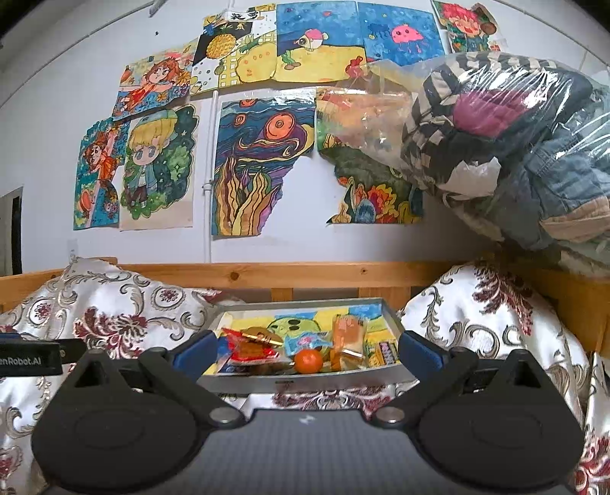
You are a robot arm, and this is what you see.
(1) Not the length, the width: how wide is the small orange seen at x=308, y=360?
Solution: Approximately 3.6 cm
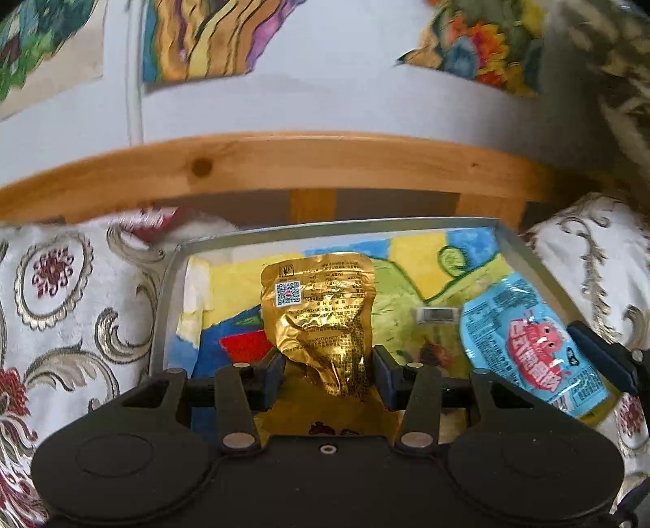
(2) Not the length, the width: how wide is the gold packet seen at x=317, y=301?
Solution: Approximately 5.4 cm
